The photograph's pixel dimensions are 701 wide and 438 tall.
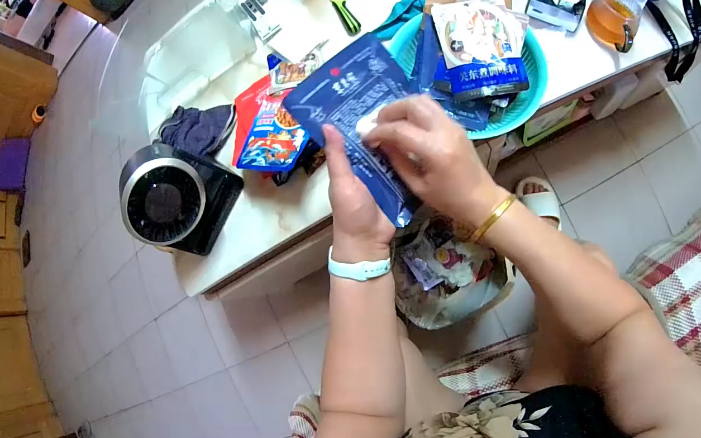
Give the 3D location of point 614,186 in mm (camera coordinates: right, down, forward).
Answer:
(724, -106, 743)

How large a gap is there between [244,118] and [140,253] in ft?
3.481

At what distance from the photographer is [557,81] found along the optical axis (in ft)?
1.538

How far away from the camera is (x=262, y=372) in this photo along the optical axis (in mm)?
1031

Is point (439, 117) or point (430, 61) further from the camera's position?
point (430, 61)

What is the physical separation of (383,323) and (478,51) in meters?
0.372

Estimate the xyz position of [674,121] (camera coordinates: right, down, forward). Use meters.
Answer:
(1.008, -0.345, 0.687)

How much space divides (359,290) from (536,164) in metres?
0.714

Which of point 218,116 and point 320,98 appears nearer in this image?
point 320,98

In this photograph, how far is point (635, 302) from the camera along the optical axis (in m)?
0.251

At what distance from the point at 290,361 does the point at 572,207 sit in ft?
3.140

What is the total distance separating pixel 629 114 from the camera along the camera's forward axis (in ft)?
2.401

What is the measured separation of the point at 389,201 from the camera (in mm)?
353

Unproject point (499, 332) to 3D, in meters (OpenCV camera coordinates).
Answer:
(0.392, 0.302, 0.818)

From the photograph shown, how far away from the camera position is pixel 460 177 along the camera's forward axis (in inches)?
11.60

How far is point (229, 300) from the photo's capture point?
109.7cm

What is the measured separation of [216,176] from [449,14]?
45.5 cm

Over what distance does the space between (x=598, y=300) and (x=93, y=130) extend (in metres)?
2.192

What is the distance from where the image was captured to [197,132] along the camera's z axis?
60.8 centimetres

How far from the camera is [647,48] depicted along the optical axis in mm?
390
